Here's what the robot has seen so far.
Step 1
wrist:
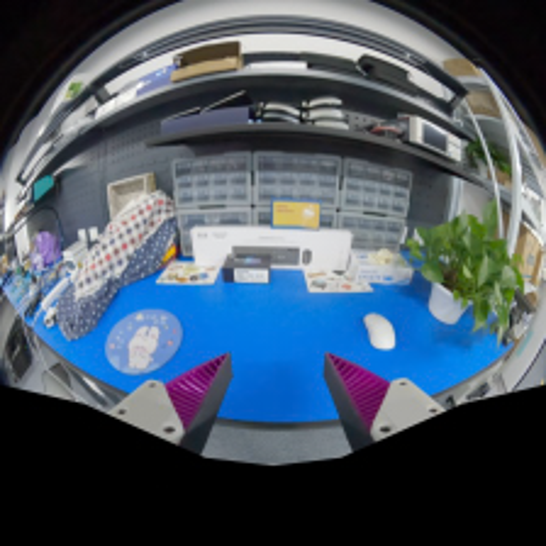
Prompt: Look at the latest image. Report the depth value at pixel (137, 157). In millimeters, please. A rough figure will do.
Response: 713

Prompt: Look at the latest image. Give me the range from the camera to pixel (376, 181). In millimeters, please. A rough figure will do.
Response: 619

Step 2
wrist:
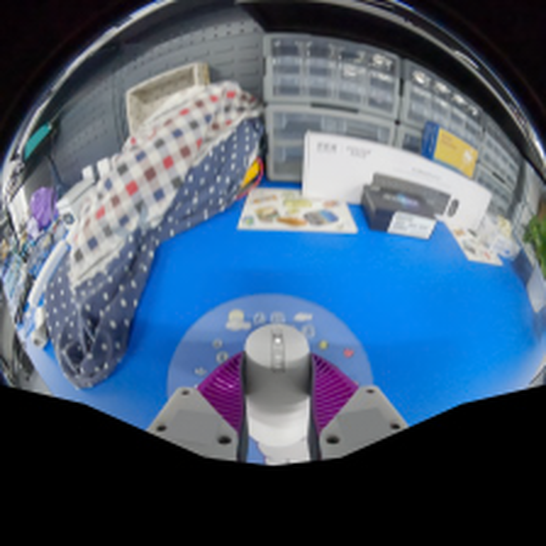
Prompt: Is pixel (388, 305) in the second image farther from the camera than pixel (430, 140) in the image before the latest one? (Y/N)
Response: N

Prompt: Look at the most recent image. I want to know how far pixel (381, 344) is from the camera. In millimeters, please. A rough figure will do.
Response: 216

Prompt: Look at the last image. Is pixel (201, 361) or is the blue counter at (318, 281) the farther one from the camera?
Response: blue counter at (318, 281)

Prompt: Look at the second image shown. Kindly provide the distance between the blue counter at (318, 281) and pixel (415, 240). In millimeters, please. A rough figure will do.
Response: 235

